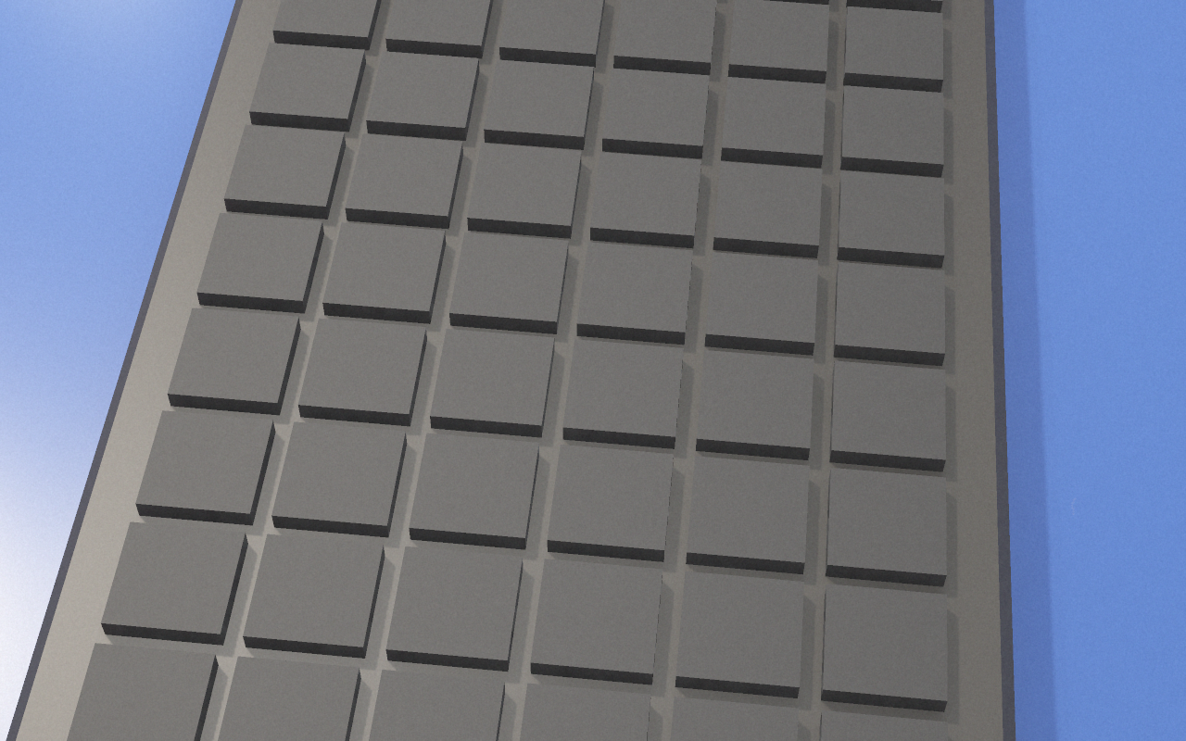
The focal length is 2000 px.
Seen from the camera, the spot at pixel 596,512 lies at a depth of 27.4 cm.
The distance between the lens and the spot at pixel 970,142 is 32.2 cm.
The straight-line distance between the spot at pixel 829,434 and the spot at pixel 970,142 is 6.4 cm.
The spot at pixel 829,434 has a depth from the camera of 28.6 cm.
